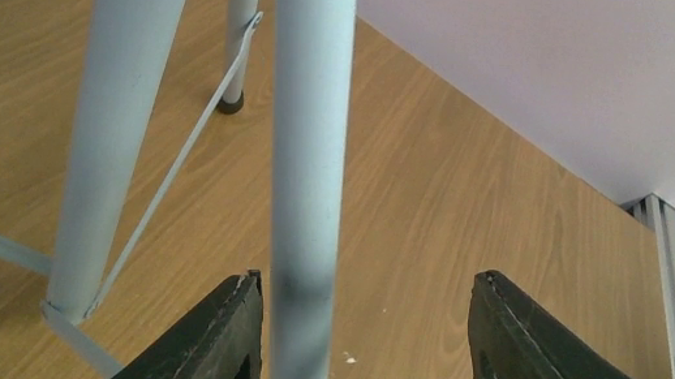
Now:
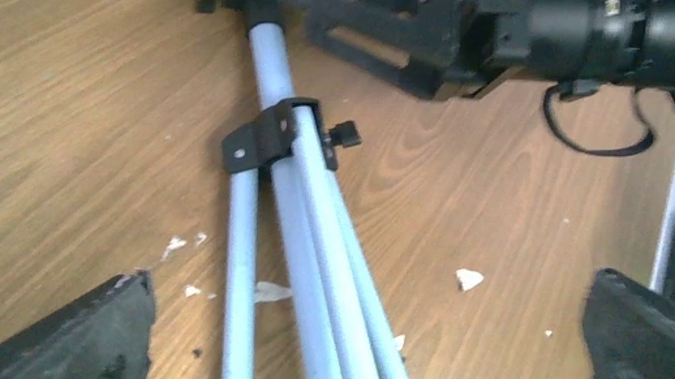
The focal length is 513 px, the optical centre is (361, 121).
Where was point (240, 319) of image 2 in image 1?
out of view
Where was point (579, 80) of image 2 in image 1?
moved
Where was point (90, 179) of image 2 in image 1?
out of view
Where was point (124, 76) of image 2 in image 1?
hidden
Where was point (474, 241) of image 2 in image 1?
out of view
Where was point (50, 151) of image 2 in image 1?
out of view
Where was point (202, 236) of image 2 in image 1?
out of view
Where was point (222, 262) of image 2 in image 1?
out of view
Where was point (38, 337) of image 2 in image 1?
on the gripper
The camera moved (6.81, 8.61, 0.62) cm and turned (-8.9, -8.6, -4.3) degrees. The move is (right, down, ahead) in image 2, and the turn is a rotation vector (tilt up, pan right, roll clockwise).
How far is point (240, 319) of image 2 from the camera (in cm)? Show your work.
In image 1: out of view, so can't triangulate
Estimated depth ≈ 22.6 cm
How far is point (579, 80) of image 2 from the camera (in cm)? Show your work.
In image 1: it moved, so can't triangulate
Estimated depth ≈ 23.0 cm
